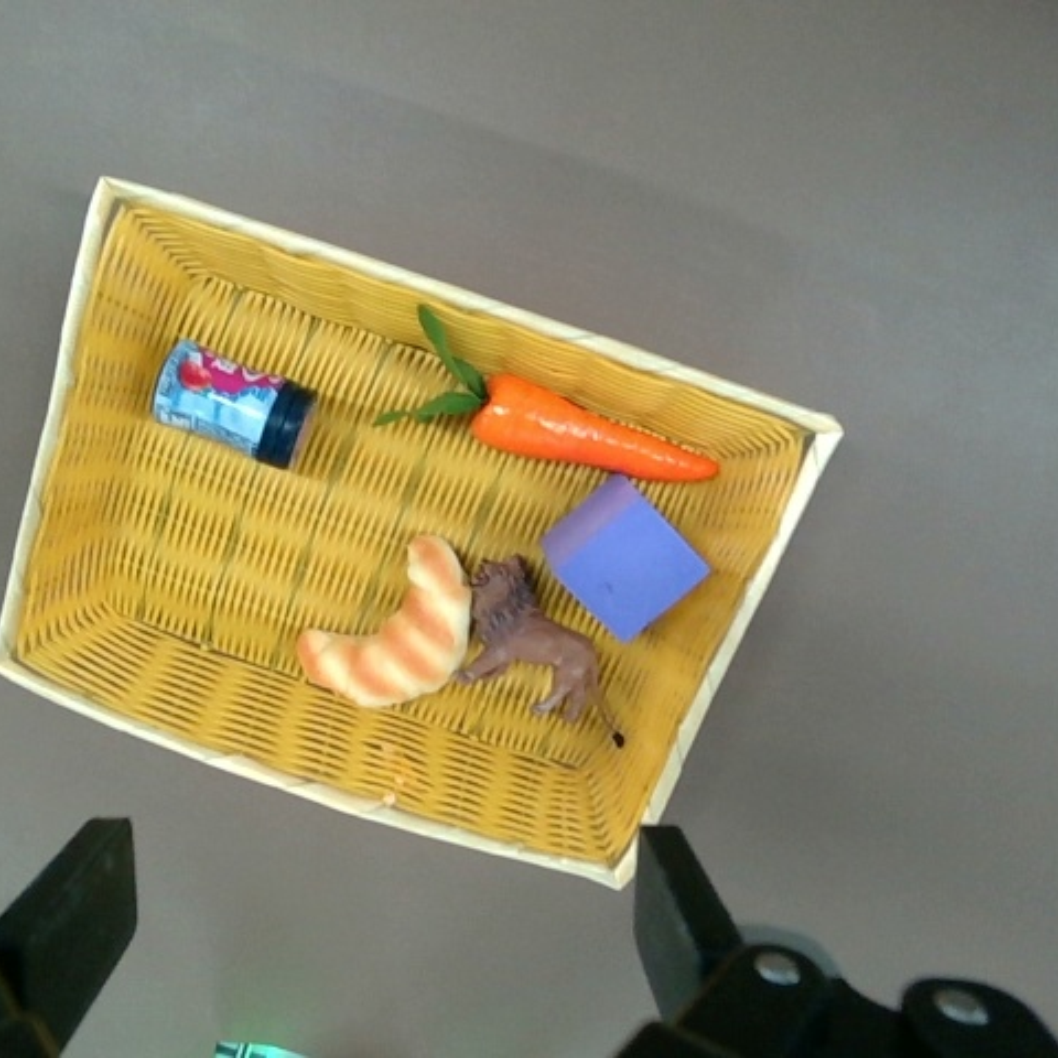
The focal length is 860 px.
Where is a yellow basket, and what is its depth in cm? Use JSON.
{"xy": [177, 560], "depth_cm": 52.0}
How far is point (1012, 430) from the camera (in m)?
0.48
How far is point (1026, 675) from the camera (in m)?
0.52
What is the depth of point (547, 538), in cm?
48.9
